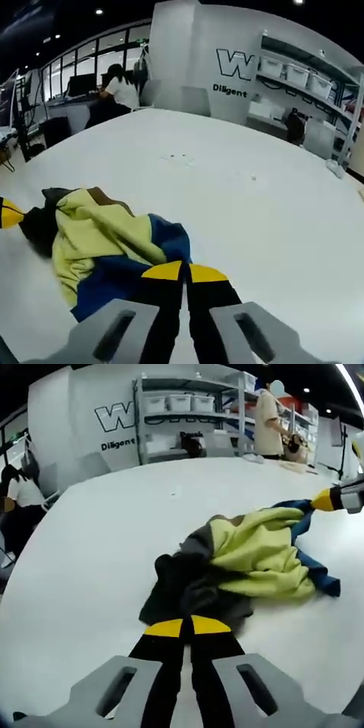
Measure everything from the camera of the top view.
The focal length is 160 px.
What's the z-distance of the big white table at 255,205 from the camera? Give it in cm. Around 31 cm.
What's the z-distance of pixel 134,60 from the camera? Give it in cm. Around 265 cm.
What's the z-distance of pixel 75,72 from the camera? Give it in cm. Around 304 cm.
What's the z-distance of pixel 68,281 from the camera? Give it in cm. Around 12 cm.
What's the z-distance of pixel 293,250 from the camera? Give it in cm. Around 22 cm.
